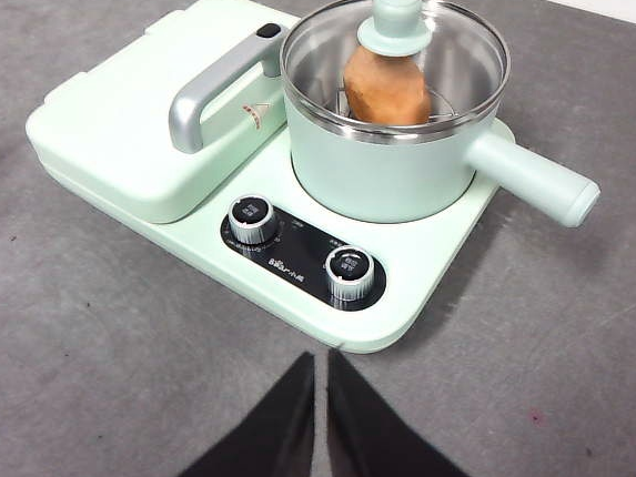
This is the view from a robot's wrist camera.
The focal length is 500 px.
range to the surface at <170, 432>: 34.4 cm
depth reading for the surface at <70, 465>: 33.3 cm
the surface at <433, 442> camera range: 33.4 cm
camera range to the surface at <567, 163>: 48.4 cm
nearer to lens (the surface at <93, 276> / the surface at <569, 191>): The surface at <569, 191>
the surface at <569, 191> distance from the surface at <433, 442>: 18.3 cm
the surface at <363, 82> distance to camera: 34.7 cm
